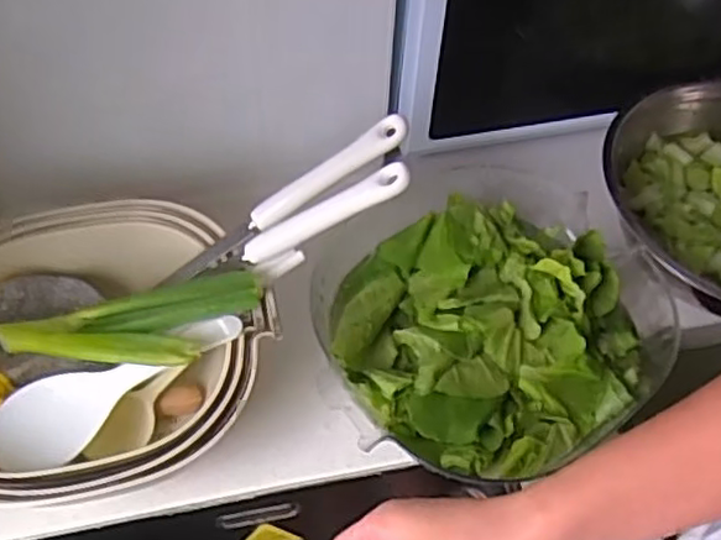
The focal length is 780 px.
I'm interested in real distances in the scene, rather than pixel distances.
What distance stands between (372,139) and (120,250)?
211mm

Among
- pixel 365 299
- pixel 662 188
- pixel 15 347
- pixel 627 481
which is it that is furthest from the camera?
pixel 662 188

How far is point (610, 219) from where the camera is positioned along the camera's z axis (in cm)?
61.9

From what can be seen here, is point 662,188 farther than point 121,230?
Yes

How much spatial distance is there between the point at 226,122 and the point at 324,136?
3.27 inches

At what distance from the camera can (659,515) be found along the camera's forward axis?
41.0 cm

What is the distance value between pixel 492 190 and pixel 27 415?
379mm

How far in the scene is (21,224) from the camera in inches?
22.60

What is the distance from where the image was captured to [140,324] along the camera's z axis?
519mm

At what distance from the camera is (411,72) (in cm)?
65.3

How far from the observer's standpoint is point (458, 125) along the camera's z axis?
0.68 m

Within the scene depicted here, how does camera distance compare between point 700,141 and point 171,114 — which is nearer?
point 171,114

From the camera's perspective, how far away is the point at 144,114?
621mm

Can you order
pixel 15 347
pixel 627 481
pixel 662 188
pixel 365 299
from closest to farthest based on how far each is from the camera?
pixel 627 481, pixel 15 347, pixel 365 299, pixel 662 188

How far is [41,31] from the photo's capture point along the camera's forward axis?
558 mm

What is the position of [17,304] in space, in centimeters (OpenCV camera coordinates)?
(-25.0, 2.5, 56.9)

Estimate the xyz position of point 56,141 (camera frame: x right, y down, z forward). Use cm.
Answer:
(-24.2, -10.3, 62.1)

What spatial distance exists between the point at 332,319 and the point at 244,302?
8.5cm

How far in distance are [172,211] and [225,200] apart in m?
0.11

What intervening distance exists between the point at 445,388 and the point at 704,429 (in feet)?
0.55

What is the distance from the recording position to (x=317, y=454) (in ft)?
1.85

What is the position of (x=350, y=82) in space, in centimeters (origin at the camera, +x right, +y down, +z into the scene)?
(-0.8, -15.3, 63.4)

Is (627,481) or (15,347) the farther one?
(15,347)
